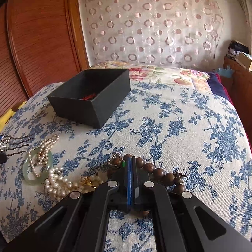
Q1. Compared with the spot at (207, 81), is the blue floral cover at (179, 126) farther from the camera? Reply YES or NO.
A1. NO.

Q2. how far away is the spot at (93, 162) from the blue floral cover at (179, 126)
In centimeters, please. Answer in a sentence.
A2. The straight-line distance between the blue floral cover at (179, 126) and the spot at (93, 162) is 14.3 cm.

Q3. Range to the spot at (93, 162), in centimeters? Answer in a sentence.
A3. Along the camera's viewing axis, the spot at (93, 162) is 15.3 cm out.

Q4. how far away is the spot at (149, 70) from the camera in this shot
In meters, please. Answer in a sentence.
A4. The estimated depth of the spot at (149, 70) from the camera is 1.105 m.

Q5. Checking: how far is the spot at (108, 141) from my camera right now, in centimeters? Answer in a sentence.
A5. Measured from the camera, the spot at (108, 141) is 17.5 cm away.

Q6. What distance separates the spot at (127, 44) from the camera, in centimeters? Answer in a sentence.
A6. The spot at (127, 44) lies at roughly 169.1 cm from the camera.

